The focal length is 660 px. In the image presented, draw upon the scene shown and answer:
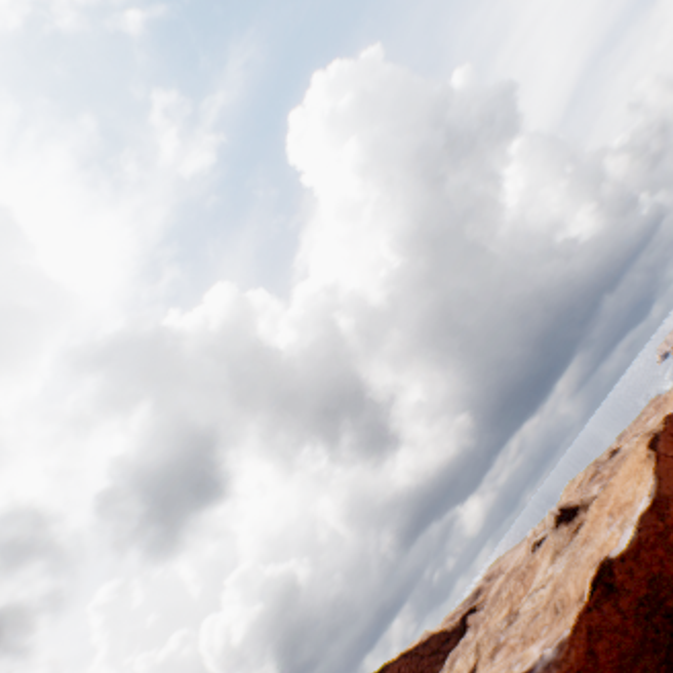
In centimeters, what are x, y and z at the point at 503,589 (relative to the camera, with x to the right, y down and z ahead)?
(1522, 2314, 5969)

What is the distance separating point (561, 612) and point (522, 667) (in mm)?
7648

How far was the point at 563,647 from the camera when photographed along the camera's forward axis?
28205 millimetres

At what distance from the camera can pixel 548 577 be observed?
41.9 metres

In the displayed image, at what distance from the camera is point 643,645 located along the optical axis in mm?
29939

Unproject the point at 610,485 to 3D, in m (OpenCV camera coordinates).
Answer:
(16.63, 9.11, 39.97)

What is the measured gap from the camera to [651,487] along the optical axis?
107 ft

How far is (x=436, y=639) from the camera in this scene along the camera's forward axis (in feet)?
246

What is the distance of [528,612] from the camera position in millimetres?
39116

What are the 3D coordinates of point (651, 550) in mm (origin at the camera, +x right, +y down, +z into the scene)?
(14774, 10113, 30892)

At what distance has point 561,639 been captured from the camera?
28425 millimetres

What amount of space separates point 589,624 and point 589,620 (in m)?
0.17

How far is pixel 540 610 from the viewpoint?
3794cm

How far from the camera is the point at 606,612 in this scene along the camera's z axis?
29.7 meters
